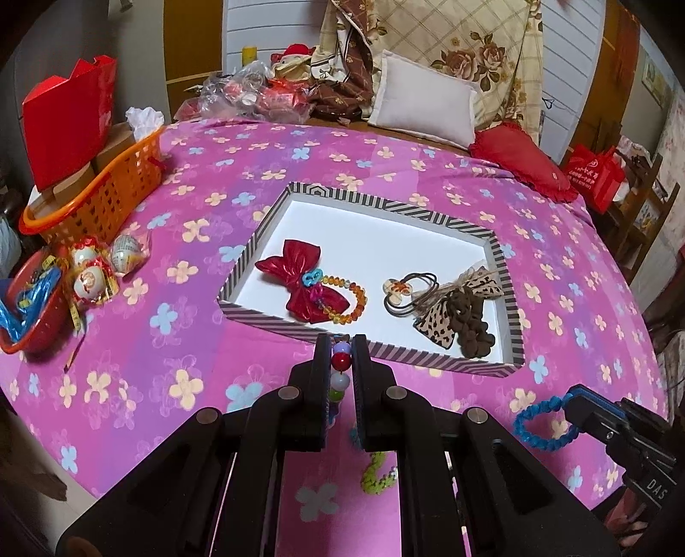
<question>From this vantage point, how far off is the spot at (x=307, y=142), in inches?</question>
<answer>22.4</answer>
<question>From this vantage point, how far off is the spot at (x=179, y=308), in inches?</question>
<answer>10.5</answer>
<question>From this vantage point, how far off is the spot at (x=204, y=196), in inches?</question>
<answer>15.8</answer>
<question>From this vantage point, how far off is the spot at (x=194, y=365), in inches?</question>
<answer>9.0</answer>
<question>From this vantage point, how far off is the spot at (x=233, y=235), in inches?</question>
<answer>13.7</answer>
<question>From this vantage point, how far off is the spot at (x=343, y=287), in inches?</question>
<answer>12.1</answer>
